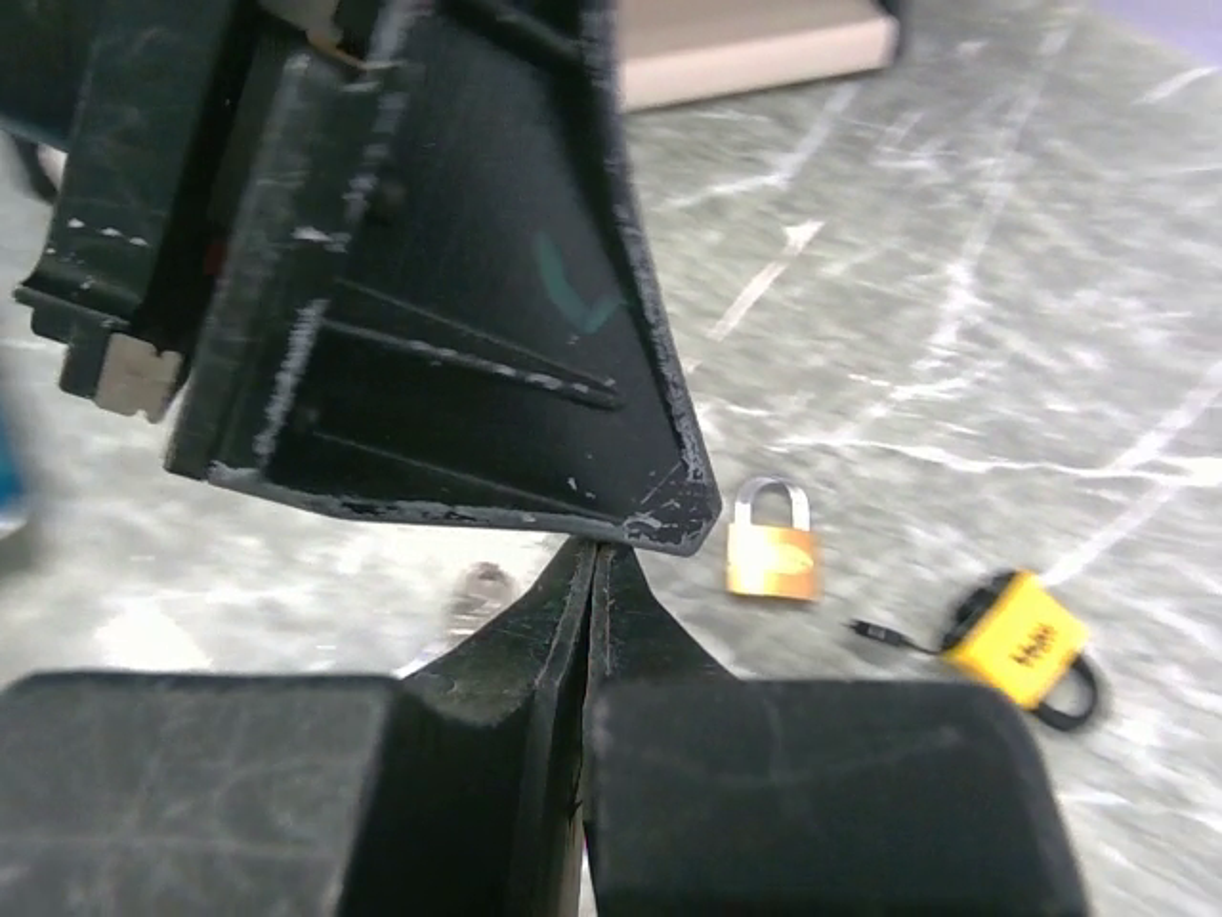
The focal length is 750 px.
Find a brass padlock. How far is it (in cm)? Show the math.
Location: (770, 558)
Edges: (728, 535), (814, 539)
Size in the image = √((814 − 728)² + (539 − 535)²) = 86 px
True size ≈ 3.7 cm
Depth = focal length × true size / size in the image = 750 × 3.7 / 86 = 32.3 cm
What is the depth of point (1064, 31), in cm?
48.2
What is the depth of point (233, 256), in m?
0.079
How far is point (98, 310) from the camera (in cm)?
7.9
